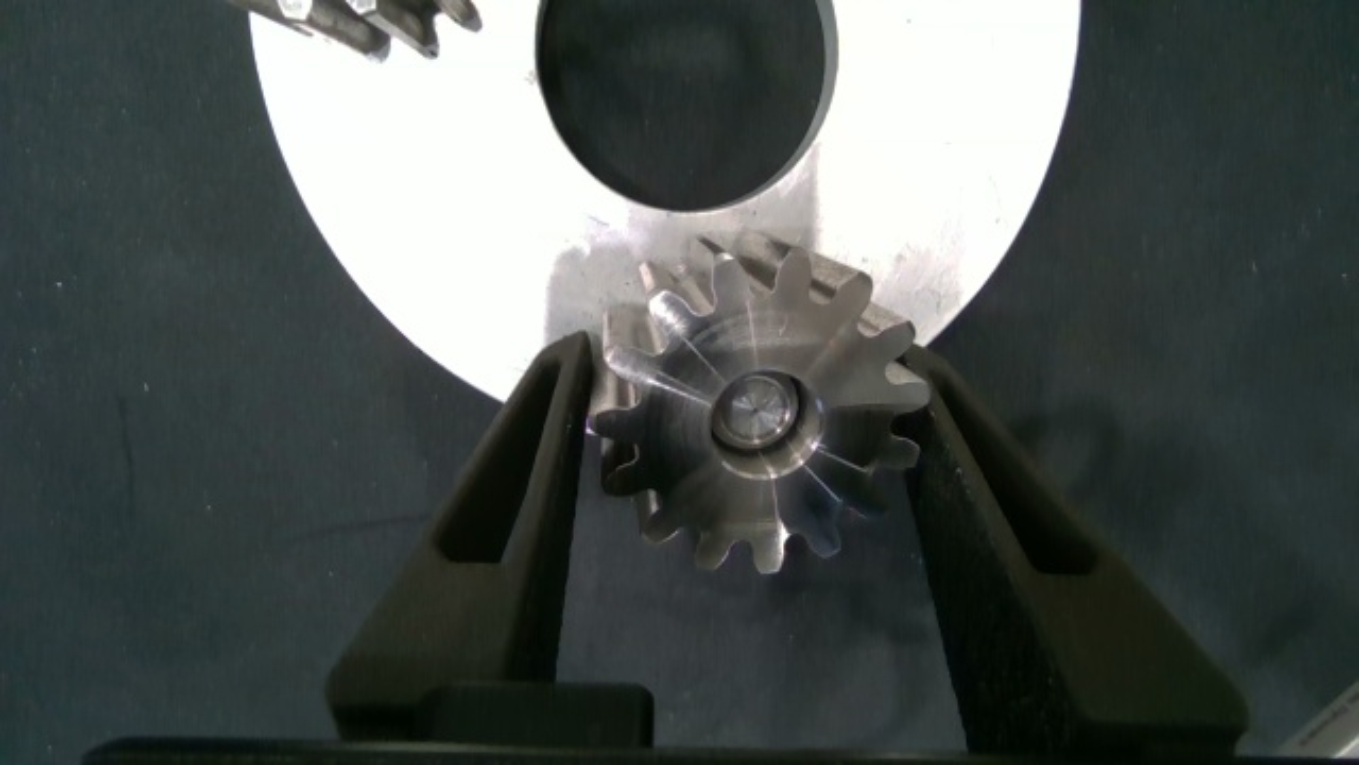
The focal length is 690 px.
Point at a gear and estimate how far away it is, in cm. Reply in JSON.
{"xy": [757, 394], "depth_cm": 10.4}
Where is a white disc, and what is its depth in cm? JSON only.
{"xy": [489, 243], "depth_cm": 11.9}
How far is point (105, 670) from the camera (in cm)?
14.3
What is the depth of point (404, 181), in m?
0.115
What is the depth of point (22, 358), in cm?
12.3
